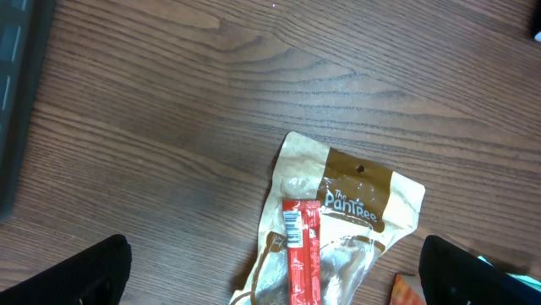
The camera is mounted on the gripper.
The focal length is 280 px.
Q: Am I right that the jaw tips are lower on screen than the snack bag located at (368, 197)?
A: Yes.
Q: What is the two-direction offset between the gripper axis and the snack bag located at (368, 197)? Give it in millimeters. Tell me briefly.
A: Move 92 mm right and 78 mm down.
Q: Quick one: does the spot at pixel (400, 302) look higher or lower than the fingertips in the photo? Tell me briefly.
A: In the photo, the spot at pixel (400, 302) appears lower than the fingertips.
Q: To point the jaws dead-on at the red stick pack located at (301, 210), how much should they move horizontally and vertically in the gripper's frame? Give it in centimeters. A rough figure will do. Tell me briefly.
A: The gripper should go 3 cm right and 8 cm down.
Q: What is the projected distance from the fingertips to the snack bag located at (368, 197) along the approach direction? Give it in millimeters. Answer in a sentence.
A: The snack bag located at (368, 197) lies ahead of the gripper tips, along the gripper axis, by 142 mm.
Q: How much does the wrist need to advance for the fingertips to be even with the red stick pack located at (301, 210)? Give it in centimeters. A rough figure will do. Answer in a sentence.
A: The axial distance from the jaws to the red stick pack located at (301, 210) is 13 cm.
